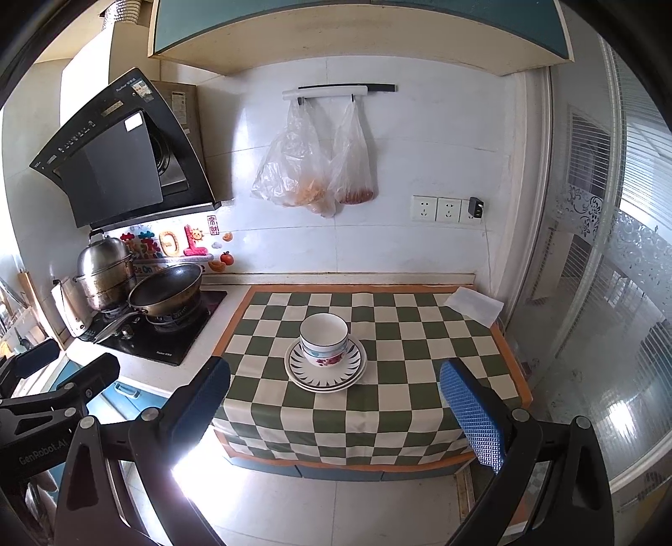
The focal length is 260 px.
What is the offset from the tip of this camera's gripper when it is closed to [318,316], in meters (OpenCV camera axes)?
(-0.040, 0.044, 0.509)

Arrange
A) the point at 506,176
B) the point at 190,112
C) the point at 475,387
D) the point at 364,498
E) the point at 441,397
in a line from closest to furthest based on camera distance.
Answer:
the point at 475,387 < the point at 441,397 < the point at 190,112 < the point at 506,176 < the point at 364,498

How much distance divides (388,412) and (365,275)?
551mm

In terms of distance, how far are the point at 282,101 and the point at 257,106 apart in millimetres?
86

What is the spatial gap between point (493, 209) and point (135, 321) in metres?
1.433

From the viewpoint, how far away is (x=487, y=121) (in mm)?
618

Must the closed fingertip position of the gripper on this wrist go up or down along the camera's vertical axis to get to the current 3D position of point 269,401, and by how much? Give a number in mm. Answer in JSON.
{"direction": "down", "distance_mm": 246}

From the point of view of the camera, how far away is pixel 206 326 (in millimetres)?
804

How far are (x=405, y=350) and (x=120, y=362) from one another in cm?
94.2

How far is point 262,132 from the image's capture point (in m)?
0.719

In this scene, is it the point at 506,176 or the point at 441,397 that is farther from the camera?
the point at 506,176

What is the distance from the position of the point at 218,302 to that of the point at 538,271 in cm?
113.9

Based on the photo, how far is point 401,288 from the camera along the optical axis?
0.953 metres

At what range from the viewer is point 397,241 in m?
0.896

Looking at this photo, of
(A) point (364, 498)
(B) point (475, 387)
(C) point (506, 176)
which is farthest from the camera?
(A) point (364, 498)

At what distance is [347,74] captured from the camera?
0.598 m

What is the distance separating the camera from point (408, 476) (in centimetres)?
83.2

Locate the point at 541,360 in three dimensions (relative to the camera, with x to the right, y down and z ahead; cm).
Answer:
(65.0, 24.2, 59.3)

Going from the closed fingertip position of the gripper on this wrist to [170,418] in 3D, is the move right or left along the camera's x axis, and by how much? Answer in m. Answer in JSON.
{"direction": "left", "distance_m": 0.058}

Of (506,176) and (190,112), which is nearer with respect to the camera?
(190,112)

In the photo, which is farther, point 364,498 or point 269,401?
point 364,498

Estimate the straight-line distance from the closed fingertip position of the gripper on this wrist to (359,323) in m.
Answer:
0.680

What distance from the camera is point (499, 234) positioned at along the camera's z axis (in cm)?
82.9

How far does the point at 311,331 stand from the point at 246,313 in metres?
0.365

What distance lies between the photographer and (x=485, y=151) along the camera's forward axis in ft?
2.225

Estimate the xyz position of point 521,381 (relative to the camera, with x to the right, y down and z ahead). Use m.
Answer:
(0.507, 0.267, 0.530)

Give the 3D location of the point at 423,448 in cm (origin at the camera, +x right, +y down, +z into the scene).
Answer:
(24.4, 44.7, 56.9)
